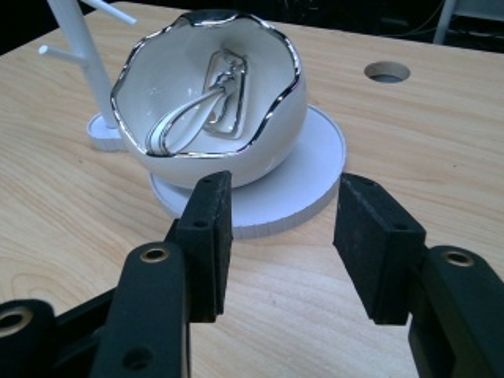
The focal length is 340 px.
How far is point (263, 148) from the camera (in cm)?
21.3
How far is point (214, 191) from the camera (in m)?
0.09
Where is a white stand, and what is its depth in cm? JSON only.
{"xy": [84, 57], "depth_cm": 28.6}
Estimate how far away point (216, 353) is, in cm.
19.5
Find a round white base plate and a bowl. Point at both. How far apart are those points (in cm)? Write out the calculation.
Round white base plate: at (277, 200), depth ≈ 25.1 cm
Bowl: at (208, 101), depth ≈ 24.4 cm
Difference across the image ≈ 8.7 cm
Depth difference = 25.1 - 24.4 = 0.7 cm
Total distance = sqrt(difference across the image^2 + depth difference^2) = sqrt(8.7^2 + 0.7^2) = 8.7 cm
